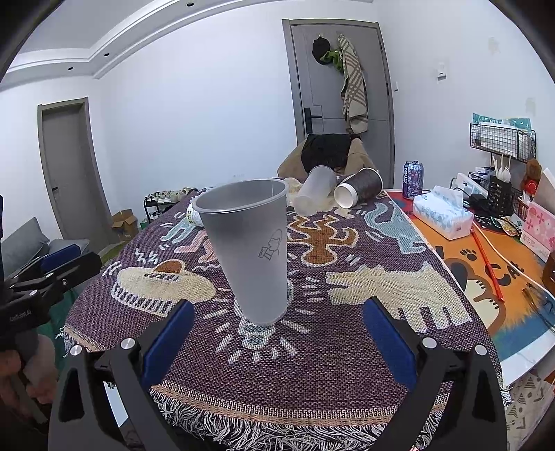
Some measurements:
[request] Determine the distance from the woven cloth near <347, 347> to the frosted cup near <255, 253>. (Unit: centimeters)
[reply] 13.8 cm
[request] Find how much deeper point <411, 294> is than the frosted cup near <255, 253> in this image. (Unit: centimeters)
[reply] 5.8 cm
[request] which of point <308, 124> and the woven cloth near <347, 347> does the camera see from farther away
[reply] point <308, 124>
